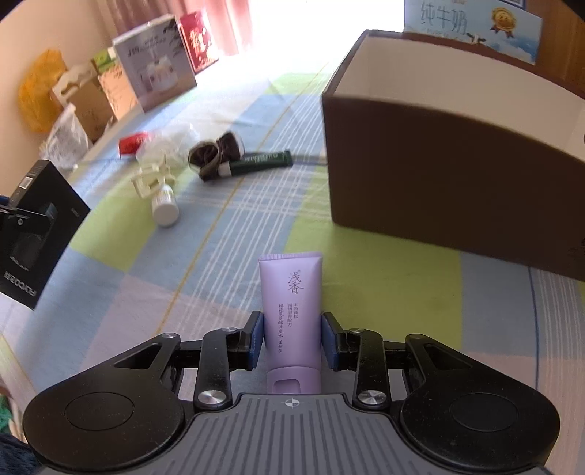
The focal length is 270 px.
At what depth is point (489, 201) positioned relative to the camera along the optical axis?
0.150 meters

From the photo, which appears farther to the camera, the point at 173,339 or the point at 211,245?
the point at 211,245

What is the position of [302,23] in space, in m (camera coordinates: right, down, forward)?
(0.062, -1.267, 1.112)

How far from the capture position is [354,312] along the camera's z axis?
191mm

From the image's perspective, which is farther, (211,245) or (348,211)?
(211,245)

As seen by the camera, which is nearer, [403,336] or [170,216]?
[403,336]

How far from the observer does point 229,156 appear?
0.292 m

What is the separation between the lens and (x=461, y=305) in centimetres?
17.8

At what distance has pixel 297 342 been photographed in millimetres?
119

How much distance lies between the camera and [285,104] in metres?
0.383

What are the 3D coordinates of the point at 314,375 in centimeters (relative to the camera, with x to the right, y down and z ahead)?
(1.1, 5.5, 11.8)

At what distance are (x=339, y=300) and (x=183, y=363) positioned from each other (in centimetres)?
13.4

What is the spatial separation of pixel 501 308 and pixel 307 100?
1.256 ft

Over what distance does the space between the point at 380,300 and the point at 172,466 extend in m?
0.180

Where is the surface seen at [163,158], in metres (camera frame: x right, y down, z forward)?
(-0.167, -0.126, 0.318)

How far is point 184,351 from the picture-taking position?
86 mm

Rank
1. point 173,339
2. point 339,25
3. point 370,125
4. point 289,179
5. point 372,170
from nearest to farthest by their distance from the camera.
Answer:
point 173,339, point 370,125, point 372,170, point 289,179, point 339,25

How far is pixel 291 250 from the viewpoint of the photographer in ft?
0.750

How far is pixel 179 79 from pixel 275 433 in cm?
63.3

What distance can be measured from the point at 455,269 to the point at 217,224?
0.219 meters

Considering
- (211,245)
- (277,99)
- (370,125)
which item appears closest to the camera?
(370,125)

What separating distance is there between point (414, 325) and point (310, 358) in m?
0.099

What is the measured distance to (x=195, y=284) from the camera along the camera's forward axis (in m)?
0.224
